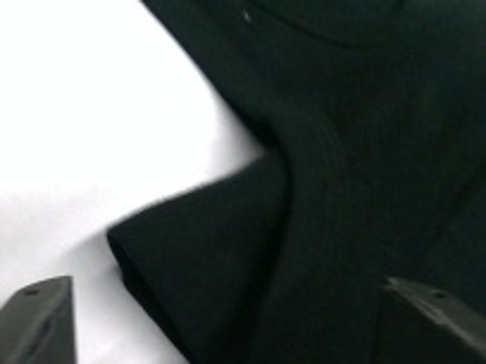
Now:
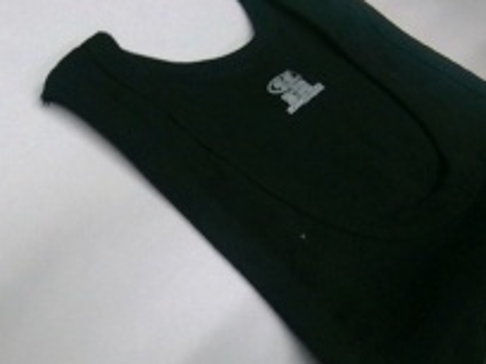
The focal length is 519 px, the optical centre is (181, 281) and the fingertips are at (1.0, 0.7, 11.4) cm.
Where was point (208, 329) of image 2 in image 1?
[141, 83]
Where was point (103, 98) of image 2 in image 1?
out of view
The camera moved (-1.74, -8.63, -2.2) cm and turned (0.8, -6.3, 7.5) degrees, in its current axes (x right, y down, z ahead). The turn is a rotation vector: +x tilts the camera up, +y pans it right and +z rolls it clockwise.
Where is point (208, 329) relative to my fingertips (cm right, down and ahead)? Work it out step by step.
Same point in image 1: (141, 83)
Lens distortion: small
Corrected for the turn = (141, 83) rotated by (-0.8, 6.3, -7.5) degrees = (173, 95)
Parallax in y = 95 - 329 = -234 px
Pixels from centre = 95 - 281 = -186 px
Depth = (focal length * move down - pixels from centre * move ahead) / parallax = (519 * (-8.63) - (-186) * (-2.2)) / (-234) = (-4478.97 - 409.2) / (-234) = -4888.17 / (-234) = 20.9 cm
Right of the camera = (x - centre x) * depth / focal length = (208 - 181) * 20.9 / 519 = 1.1 cm
Down from the camera = (y - centre y) * depth / focal length = (329 - 281) * 20.9 / 519 = 1.9 cm
Offset = (right, down, depth) - fingertips = (1.1, 1.9, 20.9) - (1.0, 0.7, 11.4) = (0.1, 1.2, 9.5) cm
Between the fingers? no
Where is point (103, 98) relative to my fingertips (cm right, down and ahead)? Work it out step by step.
Same point in image 1: out of view, so can't triangulate
Depth ≈ 25.0 cm
Right of the camera = (x - centre x) * depth / focal length = (103 - 181) * 25.0 / 519 = -3.8 cm
Down from the camera = (y - centre y) * depth / focal length = (98 - 281) * 25.0 / 519 = -8.8 cm
Offset = (right, down, depth) - fingertips = (-3.8, -8.8, 25.0) - (1.0, 0.7, 11.4) = (-4.8, -9.5, 13.6) cm
Between the fingers? no
